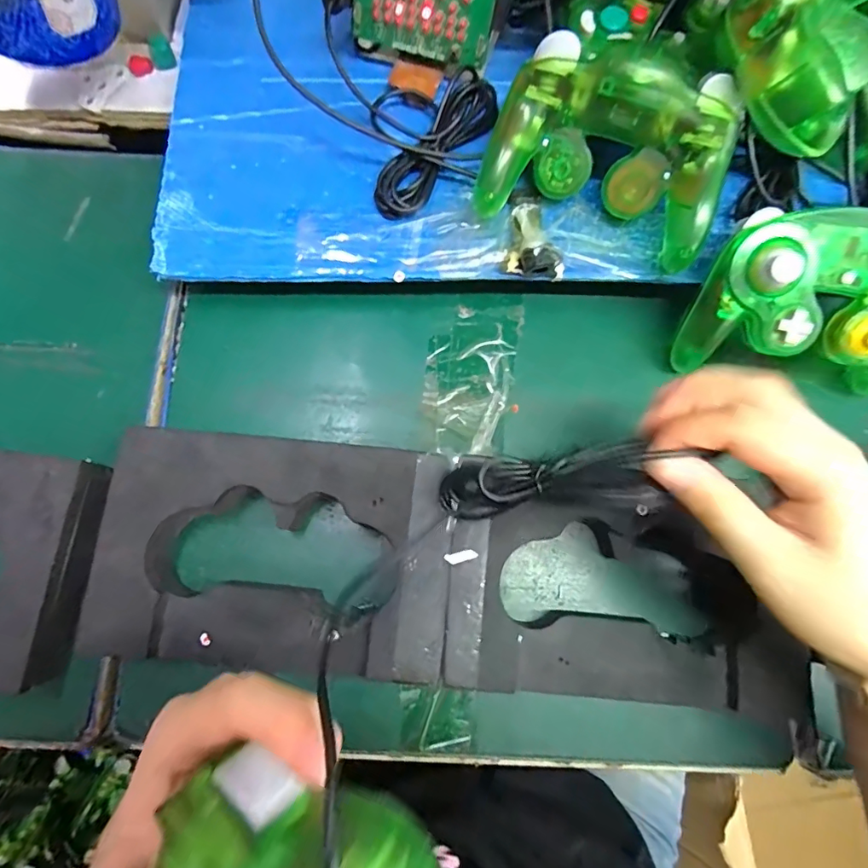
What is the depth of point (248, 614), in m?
0.270
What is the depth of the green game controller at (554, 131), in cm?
27.7
